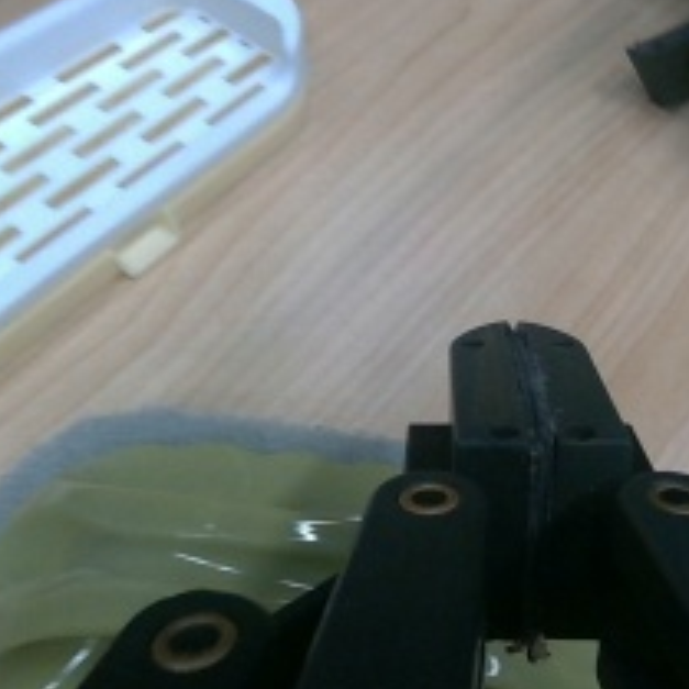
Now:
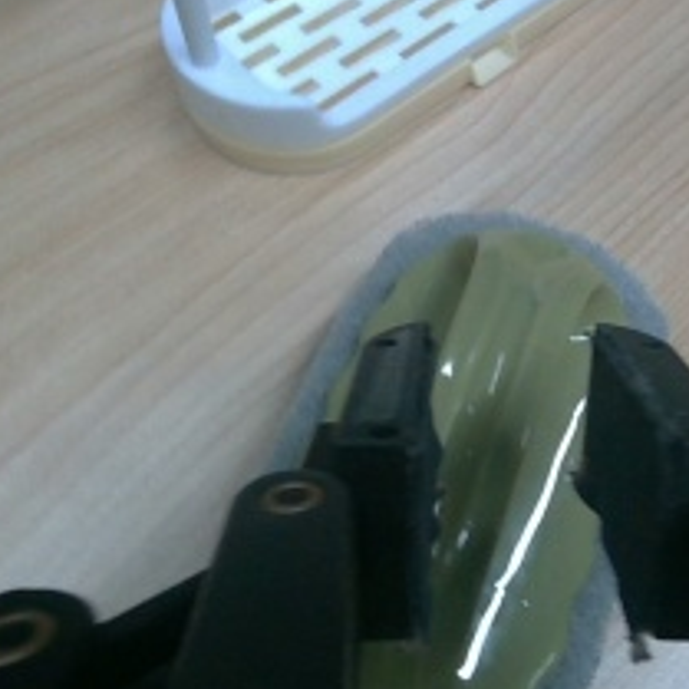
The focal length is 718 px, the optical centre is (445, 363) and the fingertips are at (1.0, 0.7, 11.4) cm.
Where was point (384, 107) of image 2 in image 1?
out of view
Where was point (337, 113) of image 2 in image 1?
out of view
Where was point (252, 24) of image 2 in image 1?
out of view
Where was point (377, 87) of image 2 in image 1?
out of view
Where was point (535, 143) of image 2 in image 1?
[201, 338]
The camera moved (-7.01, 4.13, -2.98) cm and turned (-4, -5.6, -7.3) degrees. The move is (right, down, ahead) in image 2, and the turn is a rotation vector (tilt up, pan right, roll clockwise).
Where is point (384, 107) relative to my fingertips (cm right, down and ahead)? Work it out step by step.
In image 1: out of view, so can't triangulate
Depth ≈ 20.5 cm
Right of the camera = (x - centre x) × depth / focal length = (384 - 445) × 20.5 / 718 = -1.7 cm
Down from the camera = (y - centre y) × depth / focal length = (107 - 363) × 20.5 / 718 = -7.3 cm
Offset = (right, down, depth) - fingertips = (-1.7, -7.3, 20.5) - (1.0, 0.7, 11.4) = (-2.7, -8.0, 9.1) cm
Between the fingers? no
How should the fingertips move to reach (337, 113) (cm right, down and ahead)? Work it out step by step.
In image 1: out of view, so can't triangulate
Depth ≈ 19.9 cm
Right of the camera = (x - centre x) × depth / focal length = (337 - 445) × 19.9 / 718 = -3.0 cm
Down from the camera = (y - centre y) × depth / focal length = (113 - 363) × 19.9 / 718 = -6.9 cm
Offset = (right, down, depth) - fingertips = (-3.0, -6.9, 19.9) - (1.0, 0.7, 11.4) = (-4.0, -7.6, 8.5) cm
Between the fingers? no
